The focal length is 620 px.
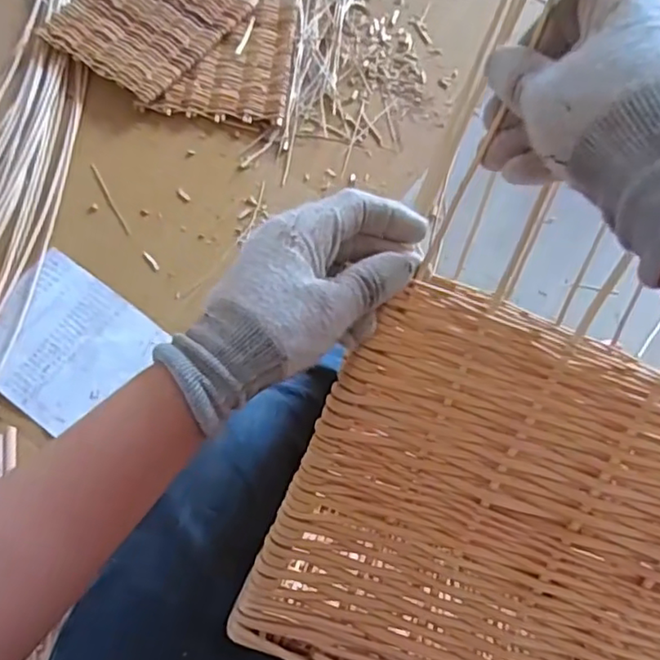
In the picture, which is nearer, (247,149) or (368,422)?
(368,422)

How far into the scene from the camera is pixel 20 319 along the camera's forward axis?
91.9 cm

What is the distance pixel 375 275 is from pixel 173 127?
0.846 metres

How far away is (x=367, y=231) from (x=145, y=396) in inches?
6.05

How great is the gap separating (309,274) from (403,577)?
8.57 inches

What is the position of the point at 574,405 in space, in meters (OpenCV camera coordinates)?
(0.147, 0.047, 0.373)

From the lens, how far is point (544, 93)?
28.5cm

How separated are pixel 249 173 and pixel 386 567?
0.800 metres

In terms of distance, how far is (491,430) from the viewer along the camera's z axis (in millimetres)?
378

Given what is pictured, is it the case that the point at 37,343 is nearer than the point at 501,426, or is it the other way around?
the point at 501,426

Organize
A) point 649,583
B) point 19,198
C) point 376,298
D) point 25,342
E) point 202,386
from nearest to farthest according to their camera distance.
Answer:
1. point 202,386
2. point 376,298
3. point 649,583
4. point 25,342
5. point 19,198

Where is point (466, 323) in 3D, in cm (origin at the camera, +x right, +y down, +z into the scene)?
(8.0, -0.3, 36.9)

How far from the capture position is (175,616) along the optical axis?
42.0cm

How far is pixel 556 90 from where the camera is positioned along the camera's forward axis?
0.278 meters

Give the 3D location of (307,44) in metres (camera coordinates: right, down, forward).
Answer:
(-0.042, -0.497, 1.157)

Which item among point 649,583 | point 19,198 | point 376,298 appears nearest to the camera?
point 376,298

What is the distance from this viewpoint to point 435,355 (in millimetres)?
374

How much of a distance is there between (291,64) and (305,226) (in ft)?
2.958

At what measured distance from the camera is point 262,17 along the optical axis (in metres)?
1.170

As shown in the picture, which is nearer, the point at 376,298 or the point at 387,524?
the point at 376,298

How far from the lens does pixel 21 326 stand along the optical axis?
916 millimetres

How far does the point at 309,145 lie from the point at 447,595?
0.844 meters

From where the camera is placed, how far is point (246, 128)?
1087mm
